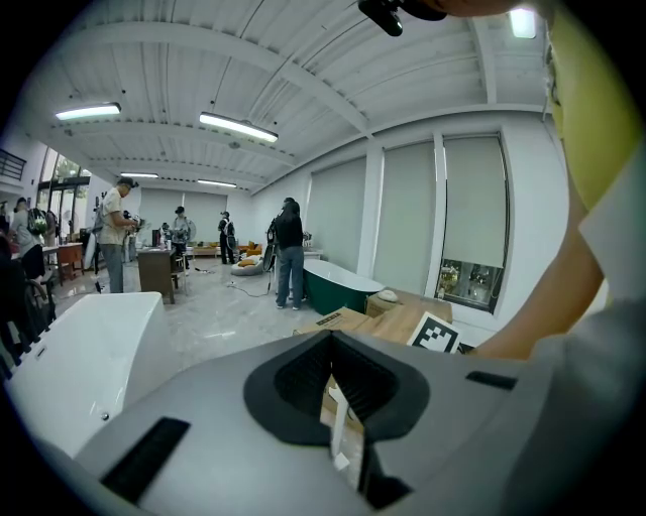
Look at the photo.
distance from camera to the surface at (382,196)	2.16 meters
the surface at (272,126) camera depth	2.06 meters
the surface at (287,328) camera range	1.63 meters
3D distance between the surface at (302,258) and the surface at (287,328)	0.92 meters
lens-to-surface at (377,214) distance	2.17 meters
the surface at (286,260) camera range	2.01 meters
